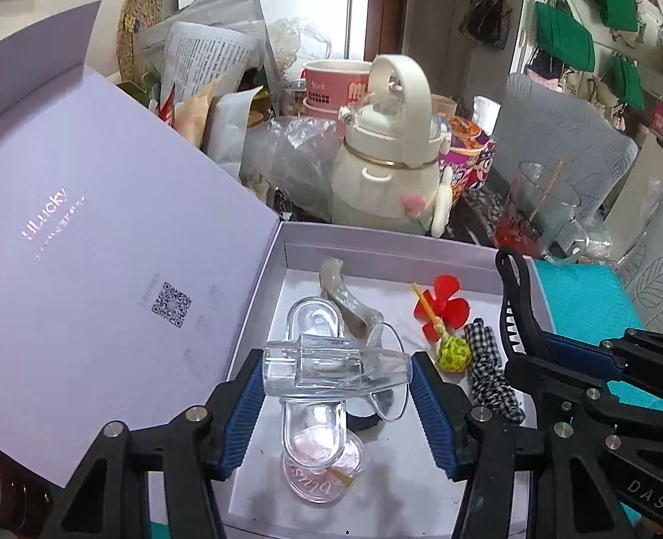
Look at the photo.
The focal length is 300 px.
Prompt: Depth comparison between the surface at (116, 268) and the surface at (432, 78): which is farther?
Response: the surface at (432, 78)

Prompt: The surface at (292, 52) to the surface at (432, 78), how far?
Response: approximately 2814 millimetres

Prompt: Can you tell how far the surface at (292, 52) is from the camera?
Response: approximately 415 millimetres

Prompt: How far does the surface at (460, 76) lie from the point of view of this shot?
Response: approximately 1931 millimetres

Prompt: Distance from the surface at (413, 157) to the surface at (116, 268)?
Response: approximately 202 millimetres

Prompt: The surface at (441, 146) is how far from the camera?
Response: approximately 229 millimetres

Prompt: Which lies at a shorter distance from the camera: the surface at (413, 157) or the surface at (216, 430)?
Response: the surface at (216, 430)

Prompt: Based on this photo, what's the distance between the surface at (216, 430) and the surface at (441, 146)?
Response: approximately 254 millimetres

